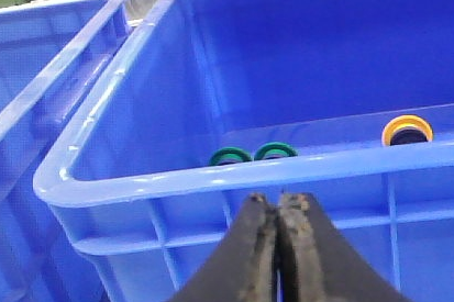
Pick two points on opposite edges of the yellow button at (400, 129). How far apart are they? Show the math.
Real size ≈ 3.6 cm
Opposite edges: (383, 131), (430, 126)
Size in the image = sqrt((430 - 383)^2 + (131 - 126)^2) = 47 px
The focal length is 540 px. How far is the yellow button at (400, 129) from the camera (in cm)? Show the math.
Depth = focal length * real size / size in the image = 540 * 3.6 / 47 = 41.4 cm
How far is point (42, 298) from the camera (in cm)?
29.9
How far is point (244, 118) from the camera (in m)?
0.542
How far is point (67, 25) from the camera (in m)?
0.493
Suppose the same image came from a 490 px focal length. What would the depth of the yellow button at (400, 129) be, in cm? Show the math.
Depth = focal length * real size / size in the image = 490 * 3.6 / 47 = 37.5 cm
